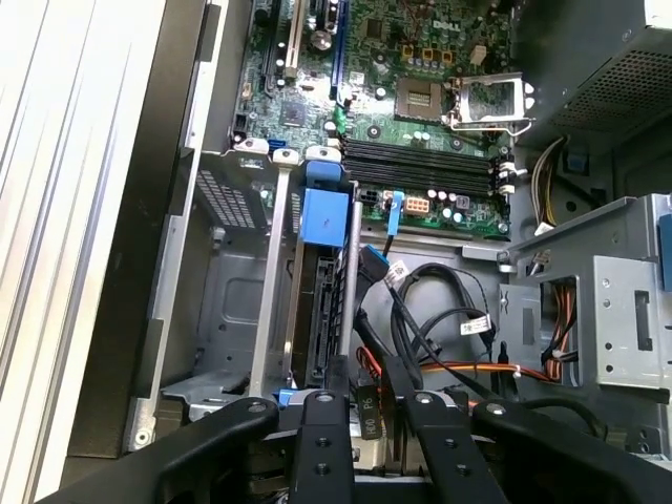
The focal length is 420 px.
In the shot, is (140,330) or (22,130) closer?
(140,330)

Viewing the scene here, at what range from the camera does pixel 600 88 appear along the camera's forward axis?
0.30 metres

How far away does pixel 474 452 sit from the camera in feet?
0.28

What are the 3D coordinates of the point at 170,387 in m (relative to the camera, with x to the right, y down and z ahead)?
(-0.079, 0.063, 0.197)

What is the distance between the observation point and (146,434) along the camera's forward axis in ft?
0.53

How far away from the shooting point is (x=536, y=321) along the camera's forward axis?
300mm

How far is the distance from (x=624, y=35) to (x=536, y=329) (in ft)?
0.65

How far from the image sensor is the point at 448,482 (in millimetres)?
75

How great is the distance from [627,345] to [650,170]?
0.23m

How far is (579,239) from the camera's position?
0.27m

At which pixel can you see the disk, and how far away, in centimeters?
(324, 222), 19.6 centimeters

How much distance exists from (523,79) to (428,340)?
25.5 cm

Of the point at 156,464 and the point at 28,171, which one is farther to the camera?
the point at 28,171

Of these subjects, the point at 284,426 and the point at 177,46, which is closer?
the point at 284,426

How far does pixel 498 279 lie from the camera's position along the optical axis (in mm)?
358

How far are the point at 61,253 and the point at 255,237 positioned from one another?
0.16 metres

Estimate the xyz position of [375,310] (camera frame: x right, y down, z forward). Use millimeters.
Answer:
(32, 44, 345)

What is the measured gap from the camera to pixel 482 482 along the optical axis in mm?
74
